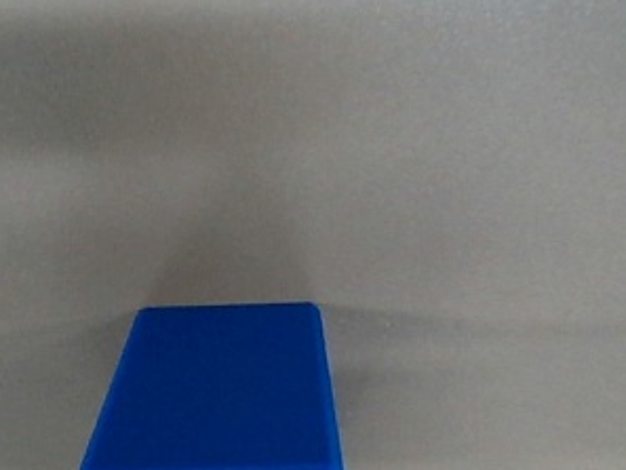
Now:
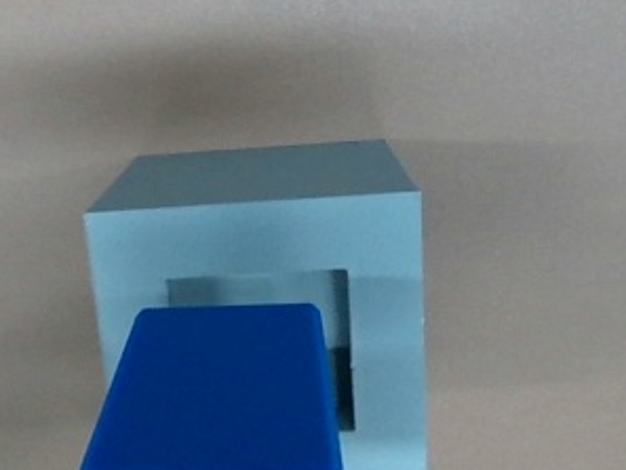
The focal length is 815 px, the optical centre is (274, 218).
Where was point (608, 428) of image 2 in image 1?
out of view
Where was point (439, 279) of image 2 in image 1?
out of view
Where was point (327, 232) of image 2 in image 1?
out of view
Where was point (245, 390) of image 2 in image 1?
moved
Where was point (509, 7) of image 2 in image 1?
out of view
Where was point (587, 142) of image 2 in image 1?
out of view
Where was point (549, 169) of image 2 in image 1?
out of view
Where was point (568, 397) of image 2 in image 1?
out of view
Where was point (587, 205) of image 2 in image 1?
out of view
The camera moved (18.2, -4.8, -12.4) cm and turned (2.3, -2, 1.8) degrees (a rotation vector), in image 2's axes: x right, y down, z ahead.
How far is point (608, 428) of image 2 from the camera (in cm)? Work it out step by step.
Match in image 1: out of view, so can't triangulate
Depth ≈ 32.4 cm
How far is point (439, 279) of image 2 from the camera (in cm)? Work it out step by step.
Match in image 1: out of view, so can't triangulate
Depth ≈ 30.7 cm
